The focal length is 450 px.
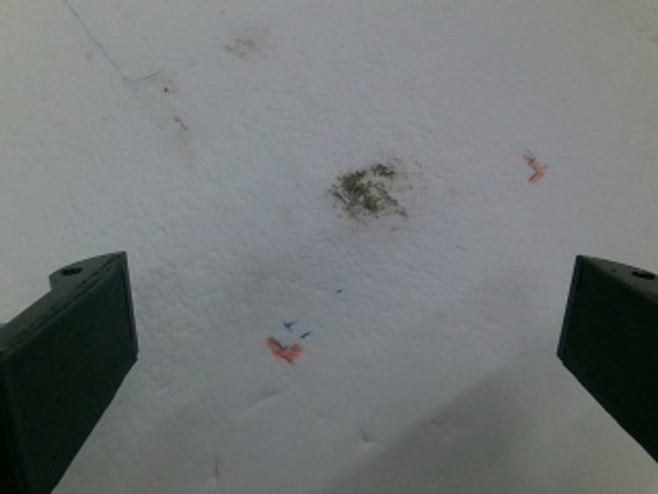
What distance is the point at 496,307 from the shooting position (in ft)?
0.423

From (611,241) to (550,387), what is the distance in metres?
0.053

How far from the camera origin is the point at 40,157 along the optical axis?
13.4cm

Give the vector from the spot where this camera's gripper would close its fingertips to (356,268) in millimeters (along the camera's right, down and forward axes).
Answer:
(5, -1, 16)

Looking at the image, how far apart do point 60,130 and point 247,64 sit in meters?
0.067

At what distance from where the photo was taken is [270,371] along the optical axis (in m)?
0.114

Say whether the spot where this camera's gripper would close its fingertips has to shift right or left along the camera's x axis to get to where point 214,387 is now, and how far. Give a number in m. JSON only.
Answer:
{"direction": "left", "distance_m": 0.032}

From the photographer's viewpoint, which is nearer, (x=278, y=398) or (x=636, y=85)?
(x=278, y=398)

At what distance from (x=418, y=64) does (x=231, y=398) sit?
0.133 m

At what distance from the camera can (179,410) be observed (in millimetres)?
108

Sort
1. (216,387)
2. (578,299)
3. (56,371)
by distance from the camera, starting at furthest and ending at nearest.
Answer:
(216,387)
(578,299)
(56,371)

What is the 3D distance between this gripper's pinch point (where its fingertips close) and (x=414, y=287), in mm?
26

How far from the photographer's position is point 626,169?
0.156 meters

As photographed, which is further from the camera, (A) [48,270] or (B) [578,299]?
(A) [48,270]

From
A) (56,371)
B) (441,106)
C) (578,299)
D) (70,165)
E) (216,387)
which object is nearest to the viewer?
(56,371)

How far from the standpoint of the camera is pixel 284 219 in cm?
13.4

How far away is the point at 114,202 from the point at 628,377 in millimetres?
131

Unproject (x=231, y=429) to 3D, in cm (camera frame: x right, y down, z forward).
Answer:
(-2.4, 4.4, 10.7)

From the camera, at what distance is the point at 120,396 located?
107 millimetres

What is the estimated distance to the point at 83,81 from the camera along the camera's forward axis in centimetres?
14.9

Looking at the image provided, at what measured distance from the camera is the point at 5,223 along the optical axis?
12.3cm

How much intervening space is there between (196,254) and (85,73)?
0.083 metres

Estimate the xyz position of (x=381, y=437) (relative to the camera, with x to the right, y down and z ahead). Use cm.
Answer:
(1.3, 4.7, 11.1)

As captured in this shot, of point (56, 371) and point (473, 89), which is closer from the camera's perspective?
point (56, 371)

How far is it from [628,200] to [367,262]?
9.1cm

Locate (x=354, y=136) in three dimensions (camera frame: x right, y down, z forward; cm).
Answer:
(0.8, -3.7, 15.0)

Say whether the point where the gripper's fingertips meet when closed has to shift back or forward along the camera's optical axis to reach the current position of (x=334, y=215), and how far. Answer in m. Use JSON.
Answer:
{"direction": "forward", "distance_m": 0.022}
